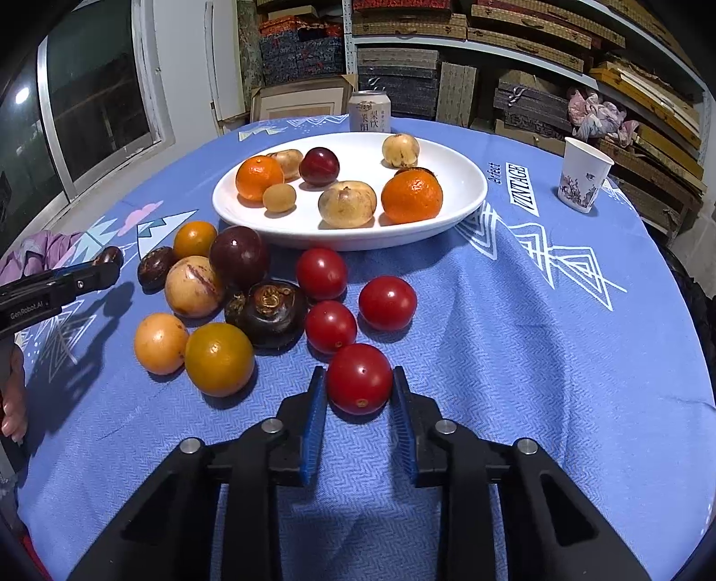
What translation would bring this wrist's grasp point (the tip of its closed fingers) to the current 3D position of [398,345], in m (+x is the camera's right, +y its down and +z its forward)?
(0.020, -0.015, 0.017)

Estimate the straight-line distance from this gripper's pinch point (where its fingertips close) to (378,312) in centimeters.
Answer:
3.5

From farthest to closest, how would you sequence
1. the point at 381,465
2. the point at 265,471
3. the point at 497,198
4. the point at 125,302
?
1. the point at 497,198
2. the point at 125,302
3. the point at 381,465
4. the point at 265,471

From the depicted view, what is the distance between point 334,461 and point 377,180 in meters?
0.260

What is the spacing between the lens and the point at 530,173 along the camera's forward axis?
1.053 feet

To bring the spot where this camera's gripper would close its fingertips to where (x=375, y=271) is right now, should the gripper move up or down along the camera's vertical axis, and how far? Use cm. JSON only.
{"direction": "up", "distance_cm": 5.9}

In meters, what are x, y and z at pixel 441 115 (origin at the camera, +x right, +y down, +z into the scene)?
(0.388, -0.907, 1.047)

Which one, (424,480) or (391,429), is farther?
(391,429)

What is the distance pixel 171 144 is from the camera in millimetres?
974

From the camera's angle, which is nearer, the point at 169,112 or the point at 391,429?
the point at 391,429

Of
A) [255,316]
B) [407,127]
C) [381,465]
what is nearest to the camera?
[381,465]

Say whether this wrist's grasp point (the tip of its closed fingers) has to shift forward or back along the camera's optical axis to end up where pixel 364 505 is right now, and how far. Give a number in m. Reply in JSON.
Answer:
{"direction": "back", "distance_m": 0.036}

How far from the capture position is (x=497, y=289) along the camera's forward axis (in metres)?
0.167

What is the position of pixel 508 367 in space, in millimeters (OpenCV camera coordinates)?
(79, 33, 130)

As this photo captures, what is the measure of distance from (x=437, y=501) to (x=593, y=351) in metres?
0.136

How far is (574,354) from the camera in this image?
12.8 centimetres

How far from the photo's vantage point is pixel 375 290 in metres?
0.142

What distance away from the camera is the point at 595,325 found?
0.143m

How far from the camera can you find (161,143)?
92.8cm

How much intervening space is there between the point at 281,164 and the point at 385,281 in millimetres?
197

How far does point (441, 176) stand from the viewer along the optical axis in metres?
0.264

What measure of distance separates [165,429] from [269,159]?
9.22 inches

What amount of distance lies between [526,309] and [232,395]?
17.8 centimetres

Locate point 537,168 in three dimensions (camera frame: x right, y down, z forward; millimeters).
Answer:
(286, -220, 336)

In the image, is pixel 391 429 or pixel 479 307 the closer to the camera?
pixel 391 429

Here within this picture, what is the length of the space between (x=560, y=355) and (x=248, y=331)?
173 millimetres

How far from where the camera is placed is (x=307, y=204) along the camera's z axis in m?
0.236
